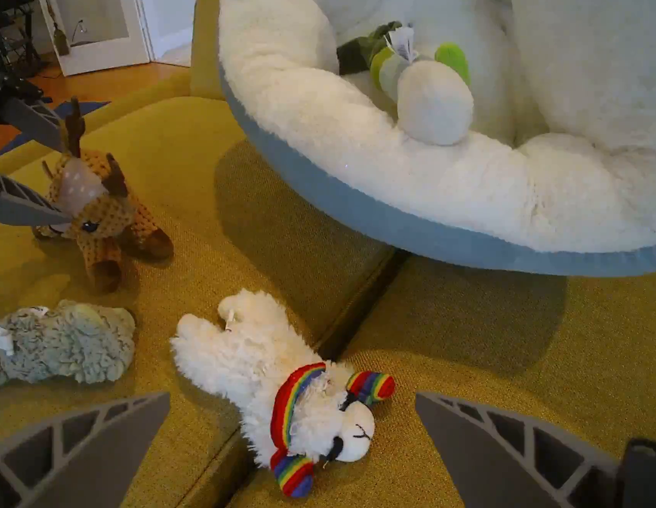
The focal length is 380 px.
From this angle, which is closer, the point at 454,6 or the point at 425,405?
the point at 425,405

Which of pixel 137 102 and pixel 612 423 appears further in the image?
pixel 137 102

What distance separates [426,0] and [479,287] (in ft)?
1.22

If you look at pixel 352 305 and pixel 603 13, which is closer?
pixel 603 13

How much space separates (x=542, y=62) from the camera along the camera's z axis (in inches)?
11.36

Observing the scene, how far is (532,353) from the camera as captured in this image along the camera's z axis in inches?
11.29

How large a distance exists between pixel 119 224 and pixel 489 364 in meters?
0.31

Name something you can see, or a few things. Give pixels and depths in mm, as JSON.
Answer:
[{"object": "white llama", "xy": [288, 387], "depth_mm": 213}, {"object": "leek", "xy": [419, 89], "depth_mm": 253}]

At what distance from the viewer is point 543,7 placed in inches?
10.41

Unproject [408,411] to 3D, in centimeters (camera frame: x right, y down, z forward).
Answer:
(5.8, 11.0, 25.5)

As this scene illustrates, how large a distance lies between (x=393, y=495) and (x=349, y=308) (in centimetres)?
17.8

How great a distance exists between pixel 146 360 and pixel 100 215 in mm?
121

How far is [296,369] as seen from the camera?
0.734ft

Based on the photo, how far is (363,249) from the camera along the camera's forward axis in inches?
15.75

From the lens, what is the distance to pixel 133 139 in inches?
21.07

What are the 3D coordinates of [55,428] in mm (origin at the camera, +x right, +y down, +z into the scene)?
(-56, 35, 64)

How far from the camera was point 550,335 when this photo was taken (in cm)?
29.8

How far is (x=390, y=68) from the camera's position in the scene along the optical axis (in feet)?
1.04
